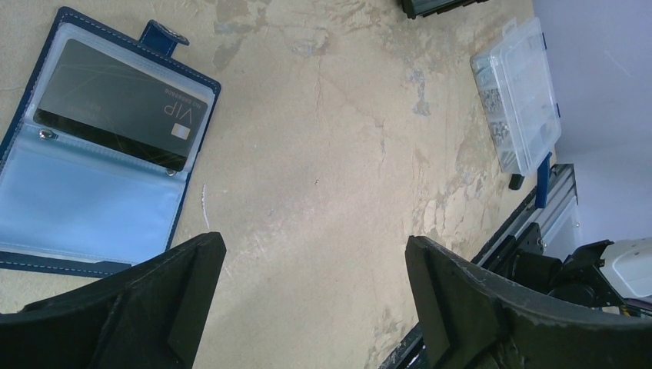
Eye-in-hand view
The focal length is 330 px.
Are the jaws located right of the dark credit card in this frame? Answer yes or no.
Yes
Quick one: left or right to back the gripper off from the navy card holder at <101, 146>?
right
